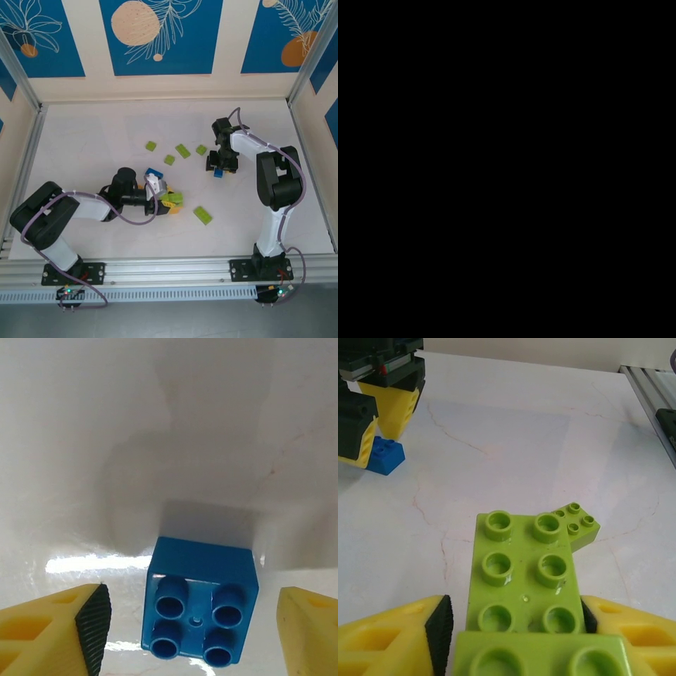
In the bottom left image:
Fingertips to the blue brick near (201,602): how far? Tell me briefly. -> I'd put it at 0.008 meters.
